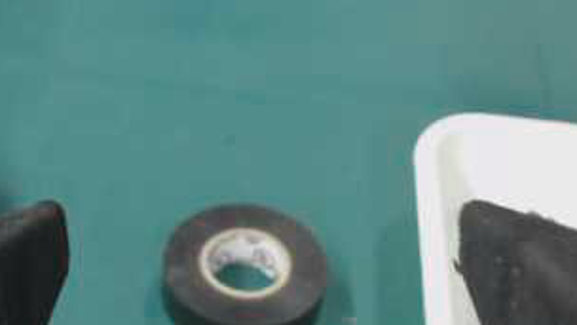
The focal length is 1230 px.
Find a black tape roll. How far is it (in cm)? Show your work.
Position in the image: (240, 322)
Edge pixels: (164, 280), (327, 280)
Apparent size = 327 − 164 = 163 px
Actual size ≈ 6.3 cm
Depth = focal length × actual size / apparent size = 1230 × 6.3 / 163 = 47.5 cm
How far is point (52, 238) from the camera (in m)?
0.150
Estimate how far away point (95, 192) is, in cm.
52.3
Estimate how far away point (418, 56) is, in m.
0.625
